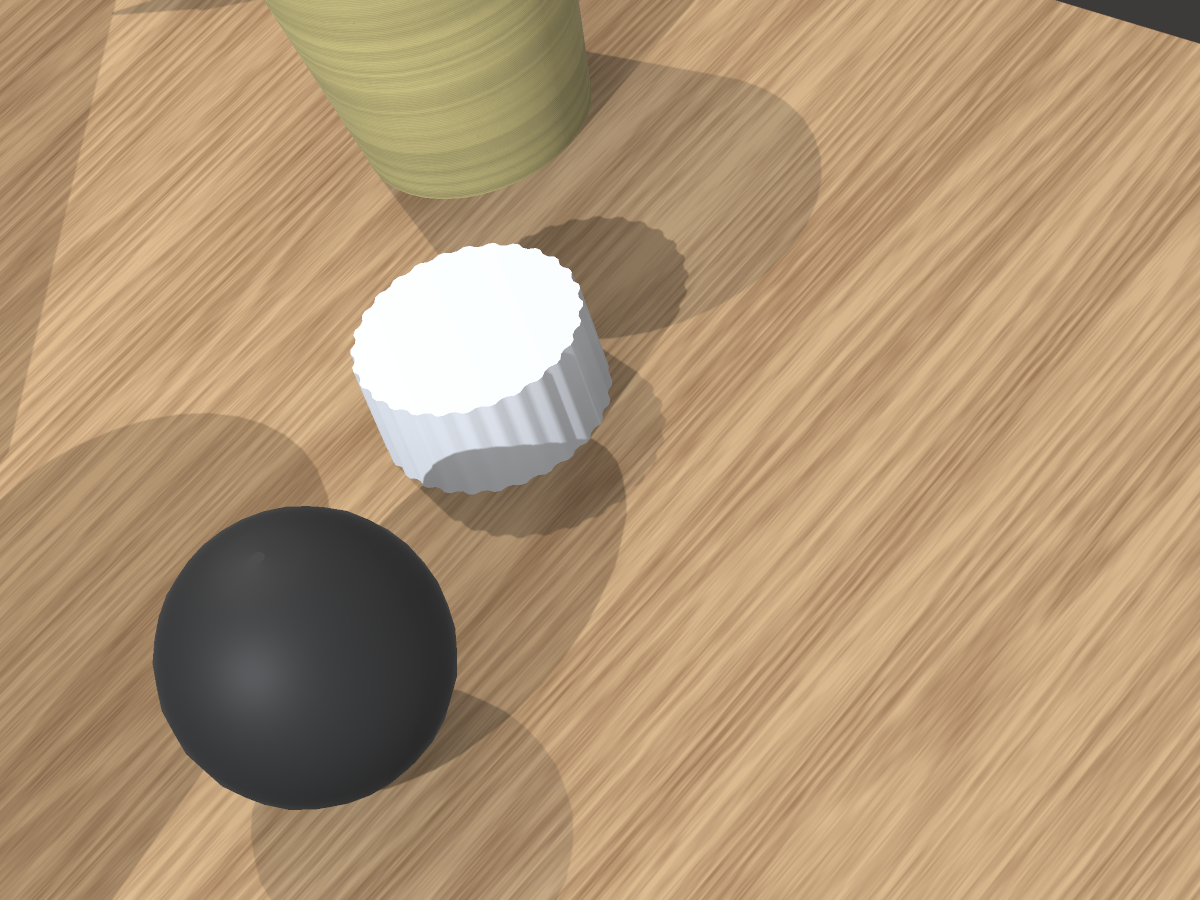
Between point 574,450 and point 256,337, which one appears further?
point 256,337

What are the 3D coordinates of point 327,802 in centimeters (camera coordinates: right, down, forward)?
(-5.0, 6.5, 66.2)

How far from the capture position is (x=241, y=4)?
86.7 cm

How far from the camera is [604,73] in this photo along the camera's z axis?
32.01 inches

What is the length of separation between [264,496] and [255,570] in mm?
97

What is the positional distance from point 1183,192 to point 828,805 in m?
0.165

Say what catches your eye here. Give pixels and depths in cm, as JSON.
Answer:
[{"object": "cap", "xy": [482, 368], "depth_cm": 72.1}]

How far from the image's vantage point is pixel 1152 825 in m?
0.631

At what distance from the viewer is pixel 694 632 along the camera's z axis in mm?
690

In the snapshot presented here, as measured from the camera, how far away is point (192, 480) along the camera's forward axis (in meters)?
0.756

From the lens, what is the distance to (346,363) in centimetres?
76.8

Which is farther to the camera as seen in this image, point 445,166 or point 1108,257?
point 445,166

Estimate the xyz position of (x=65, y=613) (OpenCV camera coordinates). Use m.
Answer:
(-0.110, 0.034, 0.738)

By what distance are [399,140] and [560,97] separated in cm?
3.7

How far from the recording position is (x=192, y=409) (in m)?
0.771

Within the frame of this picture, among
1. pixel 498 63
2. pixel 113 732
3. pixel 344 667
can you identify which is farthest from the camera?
pixel 498 63

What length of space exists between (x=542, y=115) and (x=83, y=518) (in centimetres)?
13.3

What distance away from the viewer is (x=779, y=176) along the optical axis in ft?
2.538
